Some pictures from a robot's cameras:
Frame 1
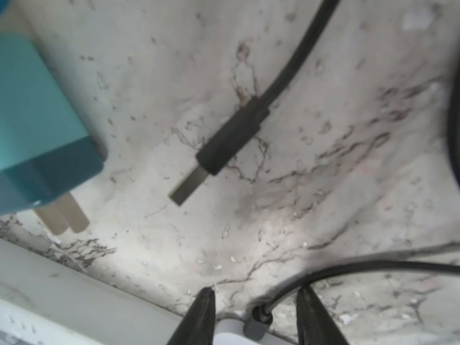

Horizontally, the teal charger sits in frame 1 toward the left.
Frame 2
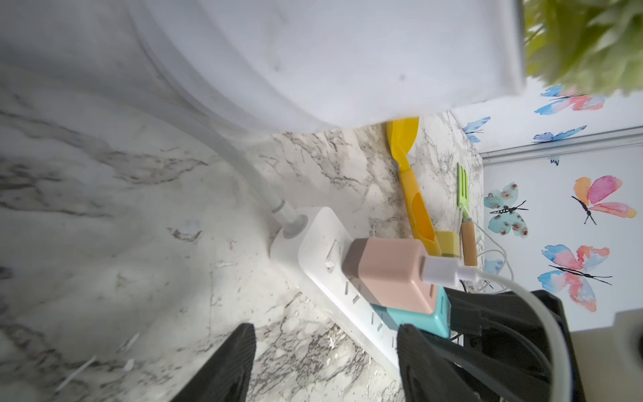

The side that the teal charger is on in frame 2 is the right.
